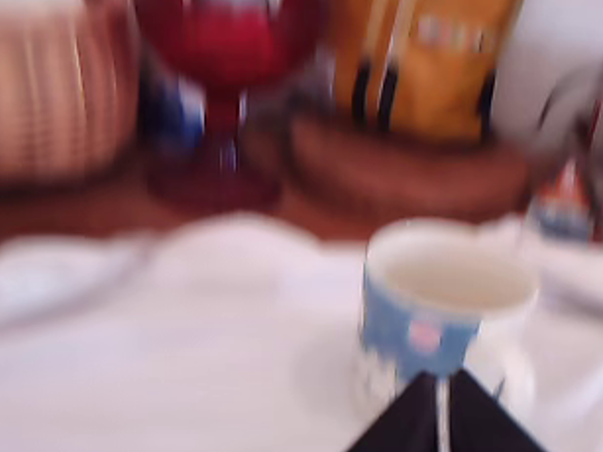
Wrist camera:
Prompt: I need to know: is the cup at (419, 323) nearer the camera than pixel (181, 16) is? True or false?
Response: True.

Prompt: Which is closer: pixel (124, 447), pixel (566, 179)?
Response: pixel (124, 447)

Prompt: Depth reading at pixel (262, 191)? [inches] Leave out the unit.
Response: 23.3

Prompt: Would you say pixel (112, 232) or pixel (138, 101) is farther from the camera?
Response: pixel (138, 101)

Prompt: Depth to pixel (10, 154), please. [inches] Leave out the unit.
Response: 21.5

